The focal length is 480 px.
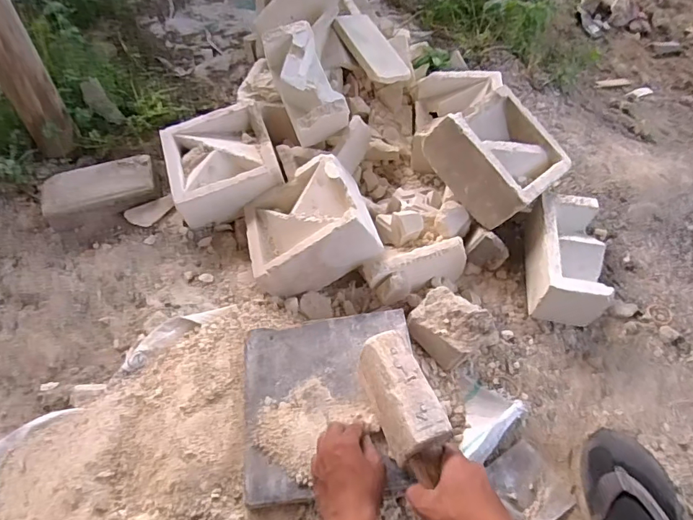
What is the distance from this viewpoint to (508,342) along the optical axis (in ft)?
2.593

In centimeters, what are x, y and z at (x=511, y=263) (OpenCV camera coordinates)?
(30.8, 0.6, 90.1)

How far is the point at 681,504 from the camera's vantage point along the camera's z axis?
0.633m

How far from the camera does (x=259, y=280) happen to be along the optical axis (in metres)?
0.798

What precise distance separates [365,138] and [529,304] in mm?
454

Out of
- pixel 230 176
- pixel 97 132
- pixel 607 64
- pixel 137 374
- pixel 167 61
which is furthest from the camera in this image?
pixel 607 64

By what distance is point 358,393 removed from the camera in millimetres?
666

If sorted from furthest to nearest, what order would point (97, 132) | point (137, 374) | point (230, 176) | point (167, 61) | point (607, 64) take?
point (607, 64) > point (167, 61) > point (97, 132) > point (230, 176) > point (137, 374)

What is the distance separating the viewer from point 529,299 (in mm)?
827

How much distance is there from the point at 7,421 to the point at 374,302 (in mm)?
599

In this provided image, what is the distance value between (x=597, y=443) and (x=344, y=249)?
1.481 ft

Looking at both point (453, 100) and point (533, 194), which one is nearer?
point (533, 194)

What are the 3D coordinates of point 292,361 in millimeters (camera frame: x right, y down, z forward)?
(-79, 148, 700)

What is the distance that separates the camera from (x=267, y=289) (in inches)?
31.78

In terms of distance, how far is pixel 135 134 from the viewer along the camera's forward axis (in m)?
1.076

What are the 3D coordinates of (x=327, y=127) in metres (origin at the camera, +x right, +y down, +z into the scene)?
(-0.035, -0.245, 0.891)

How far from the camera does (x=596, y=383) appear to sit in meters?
0.746

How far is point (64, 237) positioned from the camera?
3.062ft

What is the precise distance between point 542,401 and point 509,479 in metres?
0.135

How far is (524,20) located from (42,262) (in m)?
1.268

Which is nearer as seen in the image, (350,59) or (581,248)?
(581,248)

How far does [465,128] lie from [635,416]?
1.670 ft
